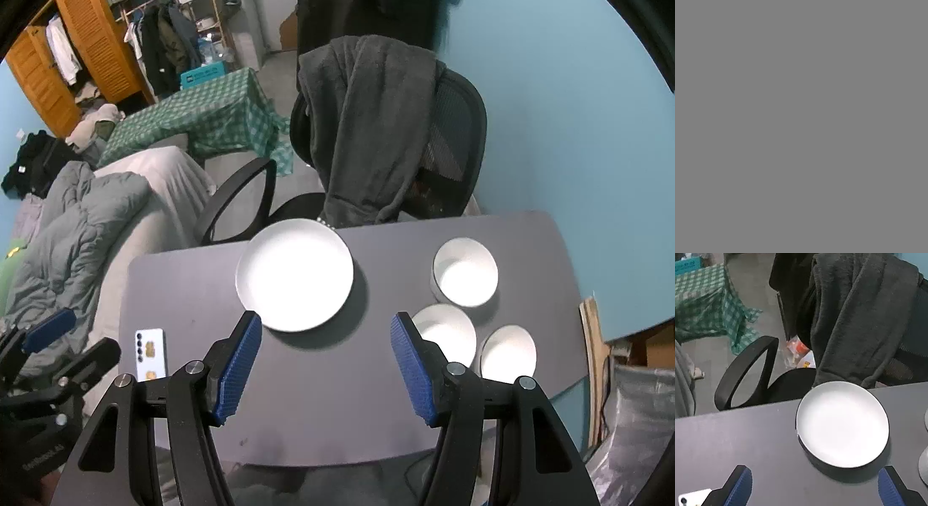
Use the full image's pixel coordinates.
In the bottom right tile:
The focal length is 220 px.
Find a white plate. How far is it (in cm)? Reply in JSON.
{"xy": [842, 423], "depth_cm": 43.1}
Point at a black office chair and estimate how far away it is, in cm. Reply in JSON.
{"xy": [919, 337], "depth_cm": 55.5}
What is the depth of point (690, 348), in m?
1.358
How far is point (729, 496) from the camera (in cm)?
8.1
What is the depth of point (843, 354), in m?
0.675
